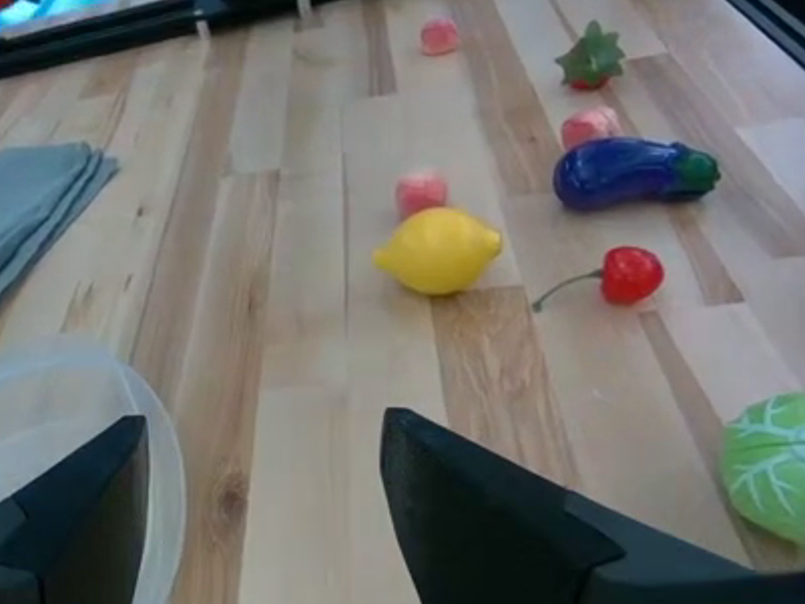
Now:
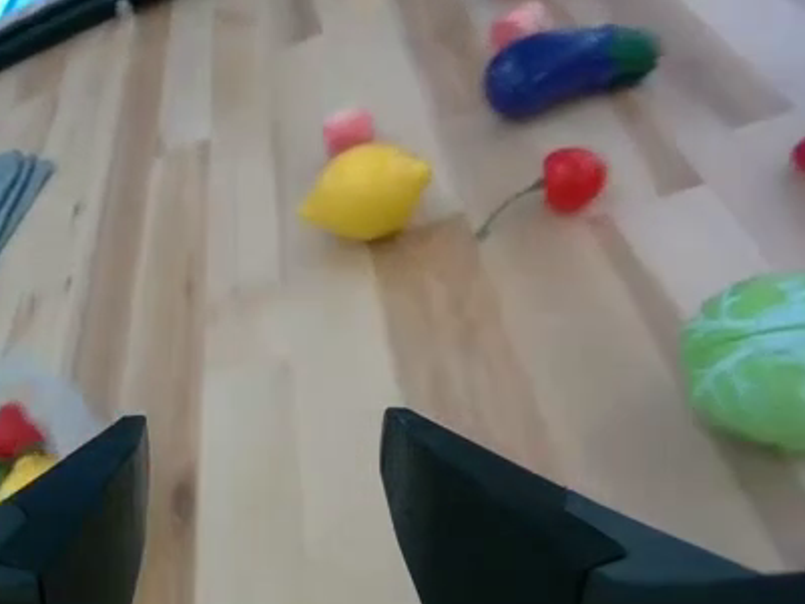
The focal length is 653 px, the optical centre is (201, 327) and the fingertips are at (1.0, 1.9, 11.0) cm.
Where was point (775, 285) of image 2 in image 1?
out of view
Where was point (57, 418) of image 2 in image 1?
[111, 409]
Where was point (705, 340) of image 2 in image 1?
[747, 440]
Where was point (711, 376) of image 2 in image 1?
[751, 473]
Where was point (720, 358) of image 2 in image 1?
[761, 459]
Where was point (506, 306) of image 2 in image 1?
[555, 375]
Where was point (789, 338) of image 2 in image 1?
out of view
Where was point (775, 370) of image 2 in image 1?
out of view
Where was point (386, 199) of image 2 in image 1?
[457, 262]
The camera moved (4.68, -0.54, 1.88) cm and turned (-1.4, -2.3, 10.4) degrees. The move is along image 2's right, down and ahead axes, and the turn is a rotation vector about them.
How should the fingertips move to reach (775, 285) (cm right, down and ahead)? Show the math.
In image 1: out of view, so can't triangulate
Depth by eye: about 18.6 cm
Right of the camera: about 16.6 cm
Down from the camera: about -1.2 cm
From the fingertips = (right, down, depth) - fingertips = (16.6, -1.2, 18.6) - (1.0, 1.9, 11.0) = (15.6, -3.1, 7.6) cm
Between the fingers? no
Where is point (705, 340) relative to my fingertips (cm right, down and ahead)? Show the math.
In image 1: (747, 440)
Lens distortion: small
With the camera's turn undone = (747, 440) rotated by (1.4, 2.3, -10.4) degrees = (802, 321)
Disparity in x = 802 - 705 = 97 px
Pixels from centre = 802 - 201 = 601 px
Depth = (focal length * move right - pixels from centre * move ahead) / disparity = (653 * 4.68 - 601 * 1.88) / 97 = (3056.04 - 1129.88) / 97 = 1926.16 / 97 = 19.9 cm
Right of the camera: about 15.6 cm
Down from the camera: about 0.4 cm
From the fingertips = (right, down, depth) - fingertips = (15.6, 0.4, 19.9) - (1.0, 1.9, 11.0) = (14.6, -1.5, 8.9) cm
Between the fingers? no
